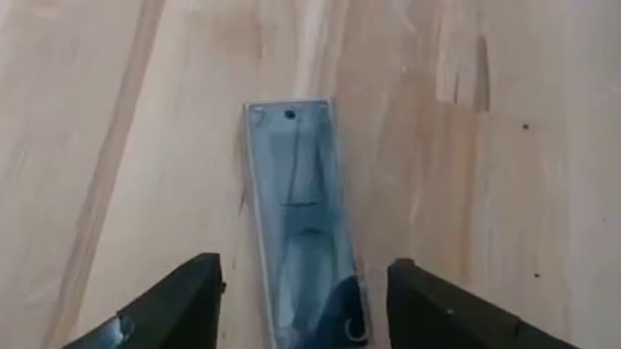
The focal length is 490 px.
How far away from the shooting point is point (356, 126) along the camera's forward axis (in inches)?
5.85

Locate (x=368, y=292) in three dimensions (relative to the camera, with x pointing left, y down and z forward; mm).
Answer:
(-15, 31, 132)

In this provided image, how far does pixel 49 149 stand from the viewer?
0.128m

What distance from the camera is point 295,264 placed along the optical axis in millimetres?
126

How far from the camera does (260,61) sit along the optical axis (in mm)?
150

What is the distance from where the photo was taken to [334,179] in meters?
0.137

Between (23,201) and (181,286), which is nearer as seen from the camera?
(181,286)

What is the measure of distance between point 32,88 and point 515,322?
0.133 metres

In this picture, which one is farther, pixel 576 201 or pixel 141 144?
pixel 576 201

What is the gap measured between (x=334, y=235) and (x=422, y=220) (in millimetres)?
28

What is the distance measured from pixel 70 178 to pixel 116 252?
0.081 feet

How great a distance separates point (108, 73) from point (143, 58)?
11 mm

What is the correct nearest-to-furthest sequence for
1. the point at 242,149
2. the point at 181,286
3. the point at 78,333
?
the point at 181,286 < the point at 78,333 < the point at 242,149

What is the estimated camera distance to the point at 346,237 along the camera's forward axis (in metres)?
0.133

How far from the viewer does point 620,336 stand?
0.143 meters

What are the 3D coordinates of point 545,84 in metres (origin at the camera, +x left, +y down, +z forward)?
(-0.075, -0.029, 0.167)

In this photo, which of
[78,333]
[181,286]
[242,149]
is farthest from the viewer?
[242,149]

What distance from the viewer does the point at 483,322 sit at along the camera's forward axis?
0.248ft

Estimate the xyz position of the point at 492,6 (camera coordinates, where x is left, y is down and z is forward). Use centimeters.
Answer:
(-6.1, -5.7, 17.4)

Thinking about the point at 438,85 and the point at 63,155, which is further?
the point at 438,85

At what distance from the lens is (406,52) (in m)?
0.161

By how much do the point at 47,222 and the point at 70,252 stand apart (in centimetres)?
1.1

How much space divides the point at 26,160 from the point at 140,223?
0.036 metres
